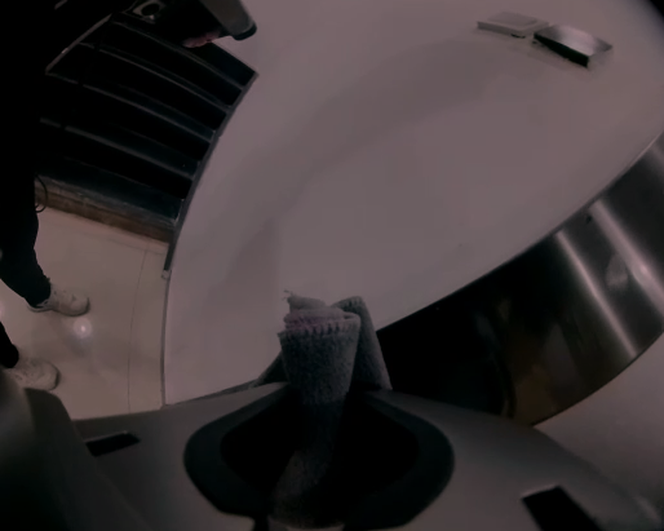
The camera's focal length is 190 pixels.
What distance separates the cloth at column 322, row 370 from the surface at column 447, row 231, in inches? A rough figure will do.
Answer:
Around 5 inches
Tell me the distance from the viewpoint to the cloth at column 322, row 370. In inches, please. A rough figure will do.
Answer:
Around 3 inches
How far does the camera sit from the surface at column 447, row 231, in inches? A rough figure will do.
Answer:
Around 5 inches
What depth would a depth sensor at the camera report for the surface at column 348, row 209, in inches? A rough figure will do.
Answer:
Around 8 inches
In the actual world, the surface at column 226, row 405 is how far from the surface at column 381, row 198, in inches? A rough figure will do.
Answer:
Around 8 inches
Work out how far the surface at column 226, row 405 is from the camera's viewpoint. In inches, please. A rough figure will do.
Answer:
Around 2 inches
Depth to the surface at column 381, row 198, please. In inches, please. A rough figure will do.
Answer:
Around 7 inches
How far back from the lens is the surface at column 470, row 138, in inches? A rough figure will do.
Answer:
Around 5 inches
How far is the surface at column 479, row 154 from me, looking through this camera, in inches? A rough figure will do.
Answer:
Around 5 inches
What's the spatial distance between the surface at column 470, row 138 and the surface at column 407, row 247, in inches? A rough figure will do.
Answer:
Around 5 inches
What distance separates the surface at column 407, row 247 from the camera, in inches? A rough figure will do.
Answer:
Around 6 inches
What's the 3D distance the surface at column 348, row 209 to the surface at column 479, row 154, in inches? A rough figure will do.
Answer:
Around 5 inches
